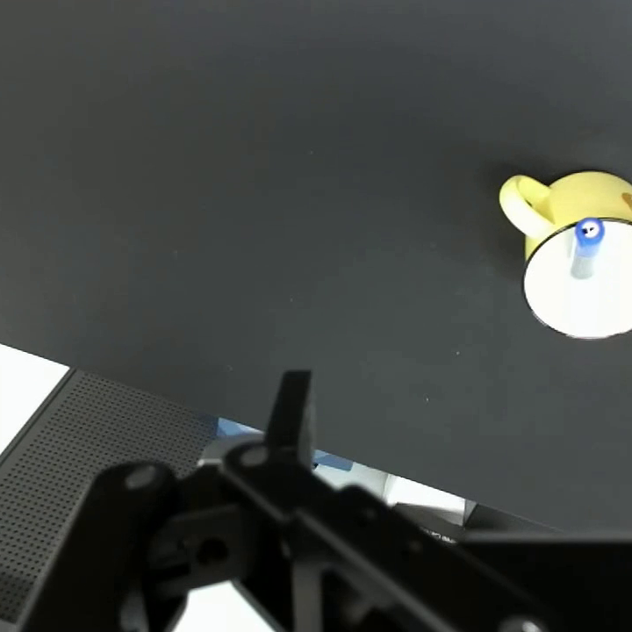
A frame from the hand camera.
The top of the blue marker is 10.7 cm above the tabletop.
